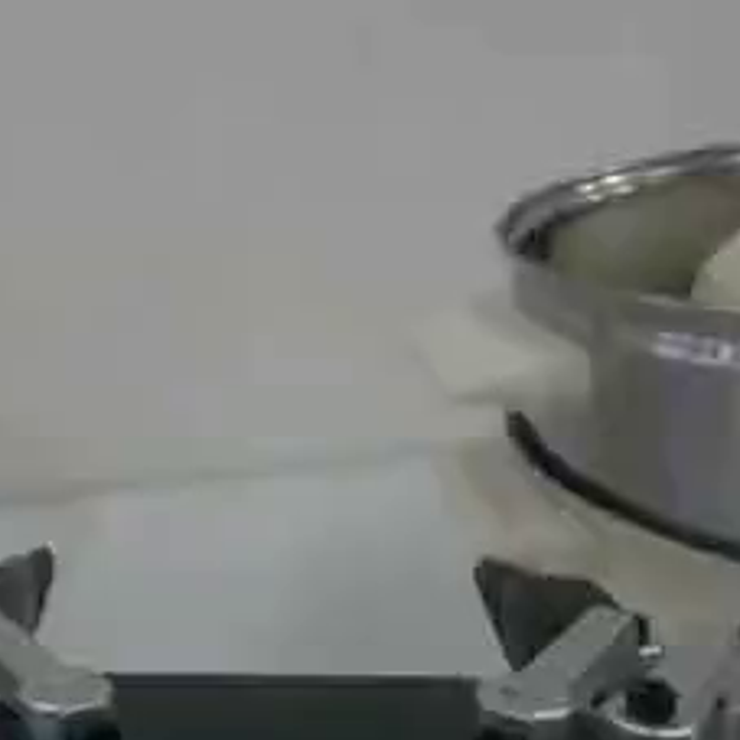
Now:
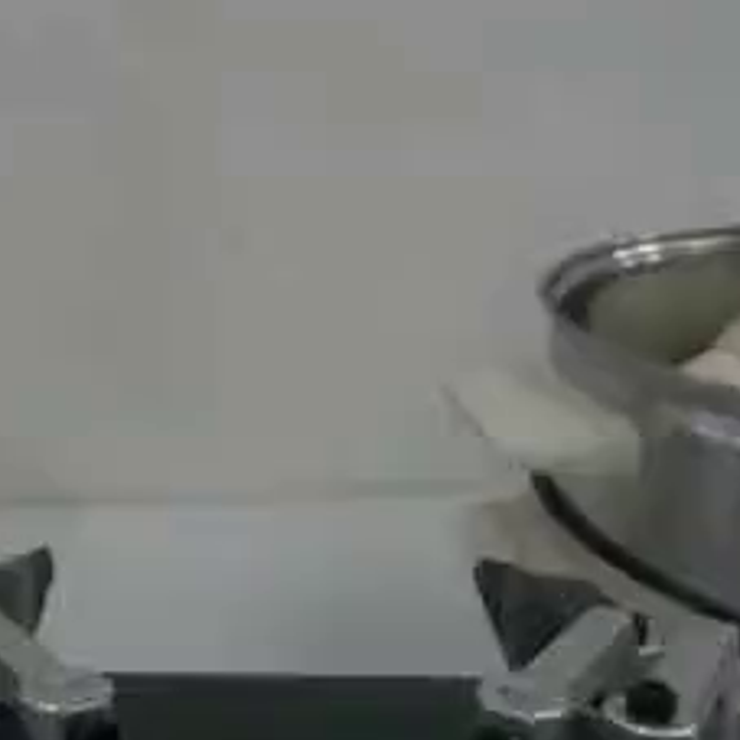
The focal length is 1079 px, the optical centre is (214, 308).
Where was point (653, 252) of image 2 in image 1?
[620, 183]
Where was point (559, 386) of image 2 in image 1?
[516, 320]
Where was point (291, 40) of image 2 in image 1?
[265, 7]
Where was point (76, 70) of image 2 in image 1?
[53, 57]
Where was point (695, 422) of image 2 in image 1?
[655, 342]
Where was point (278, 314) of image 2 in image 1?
[278, 286]
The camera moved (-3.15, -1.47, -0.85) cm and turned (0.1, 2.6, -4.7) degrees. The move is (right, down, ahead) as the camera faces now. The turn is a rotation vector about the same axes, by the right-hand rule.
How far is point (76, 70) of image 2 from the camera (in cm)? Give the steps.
In image 1: (53, 57)
Lens distortion: small
With the camera's turn undone = (53, 57) rotated by (-0.1, -2.6, 4.7) degrees = (24, 43)
Shift in x = 24 − 76 = -52 px
Pixels from centre = 24 − 214 = -190 px
Depth = (focal length × move right − pixels from centre × move ahead) ÷ shift = (1079 × (-3.15) − (-190) × (-0.85)) ÷ (-52) = (-3398.85 − 161.5) ÷ (-52) = -3560.35 ÷ (-52) = 68.5 cm
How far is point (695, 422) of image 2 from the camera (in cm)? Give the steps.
In image 1: (655, 342)
Lens distortion: small
With the camera's turn undone = (655, 342) rotated by (-0.1, -2.6, 4.7) degrees = (595, 377)
Shift in x = 595 − 695 = -100 px
Pixels from centre = 595 − 214 = 381 px
Depth = (focal length × move right − pixels from centre × move ahead) ÷ shift = (1079 × (-3.15) − 381 × (-0.85)) ÷ (-100) = (-3398.85 − (-323.85)) ÷ (-100) = -3075 ÷ (-100) = 30.8 cm
